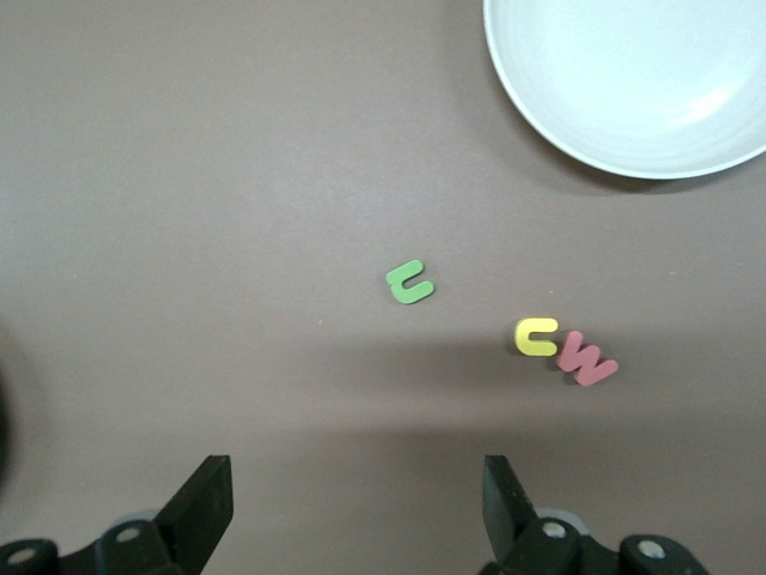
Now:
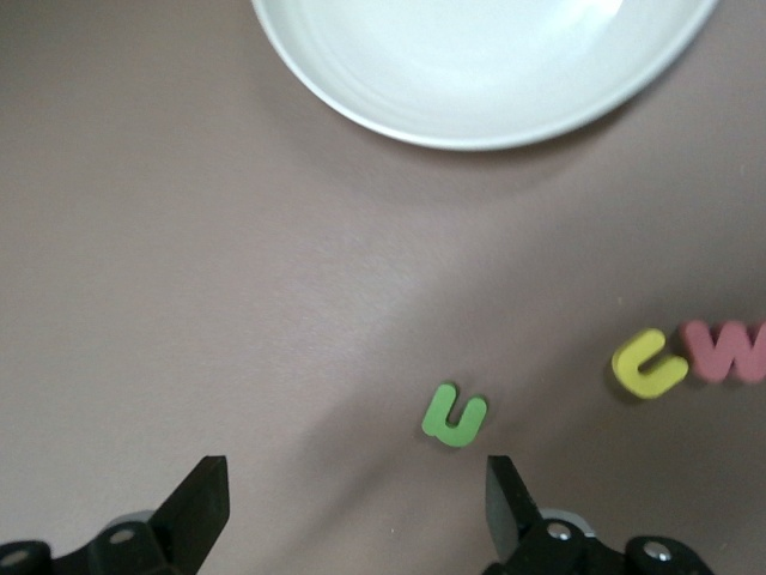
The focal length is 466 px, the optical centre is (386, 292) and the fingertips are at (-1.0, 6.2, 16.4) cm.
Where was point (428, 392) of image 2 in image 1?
[404, 259]
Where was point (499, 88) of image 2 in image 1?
[590, 116]
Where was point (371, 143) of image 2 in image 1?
[491, 86]
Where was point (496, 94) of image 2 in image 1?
[585, 118]
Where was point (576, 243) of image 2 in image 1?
[555, 242]
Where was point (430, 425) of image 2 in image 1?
[391, 277]
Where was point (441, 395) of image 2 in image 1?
[411, 265]
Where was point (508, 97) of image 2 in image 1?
[590, 126]
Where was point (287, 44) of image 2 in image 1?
out of view
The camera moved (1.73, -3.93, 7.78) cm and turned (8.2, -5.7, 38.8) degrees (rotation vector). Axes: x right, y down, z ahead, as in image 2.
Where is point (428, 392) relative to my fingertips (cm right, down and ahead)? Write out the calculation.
Same point in image 1: (404, 259)
Lens distortion: small
Without the rotation = (404, 259) rotated by (-8.2, 5.7, -38.8) degrees = (444, 302)
Disparity in y = 302 − 392 = -90 px
Pixels from centre = 302 − 292 = 10 px
Depth = (focal length × move down − pixels from centre × move ahead) ÷ disparity = (466 × (-3.93) − 10 × 7.78) ÷ (-90) = (-1831.38 − 77.8) ÷ (-90) = -1909.18 ÷ (-90) = 21.2 cm
Right of the camera = (x − centre x) × depth ÷ focal length = (428 − 386) × 21.2 ÷ 466 = 1.9 cm
Down from the camera = (y − centre y) × depth ÷ focal length = (392 − 292) × 21.2 ÷ 466 = 4.5 cm
Offset = (right, down, depth) − fingertips = (1.9, 4.5, 21.2) − (-1.0, 6.2, 16.4) = (2.9, -1.7, 4.8) cm
Would closing now pinch that exact spot? no
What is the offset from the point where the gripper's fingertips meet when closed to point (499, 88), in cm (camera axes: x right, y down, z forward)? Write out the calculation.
Same point in image 1: (590, 116)
Lens distortion: small
Without the rotation = (590, 116) rotated by (-8.2, 5.7, -38.8) degrees = (497, 80)
Disparity in y = 80 − 88 = -8 px, too small to triangulate
Estimated depth ≈ 19.8 cm
Right of the camera = (x − centre x) × depth ÷ focal length = (499 − 386) × 19.8 ÷ 466 = 4.8 cm
Down from the camera = (y − centre y) × depth ÷ focal length = (88 − 292) × 19.8 ÷ 466 = -8.7 cm
Offset = (right, down, depth) − fingertips = (4.8, -8.7, 19.8) − (-1.0, 6.2, 16.4) = (5.8, -14.9, 3.4) cm
Would closing now pinch that exact spot? no
